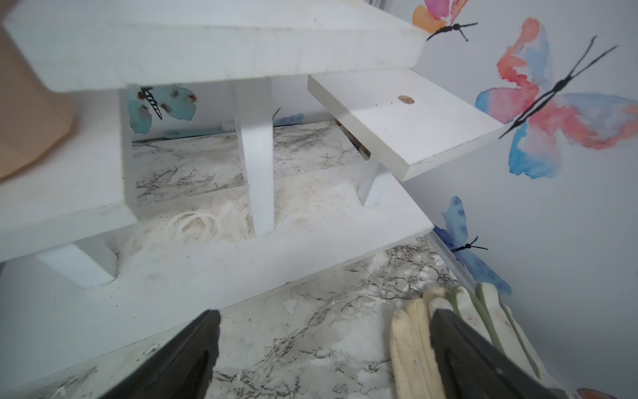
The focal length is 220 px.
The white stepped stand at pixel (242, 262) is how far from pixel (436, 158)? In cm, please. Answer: ~21.6 centimetres
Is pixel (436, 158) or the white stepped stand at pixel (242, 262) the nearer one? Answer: pixel (436, 158)
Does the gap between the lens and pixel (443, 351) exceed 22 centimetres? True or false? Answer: false
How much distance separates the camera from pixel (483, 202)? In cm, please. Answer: ~31.2 centimetres
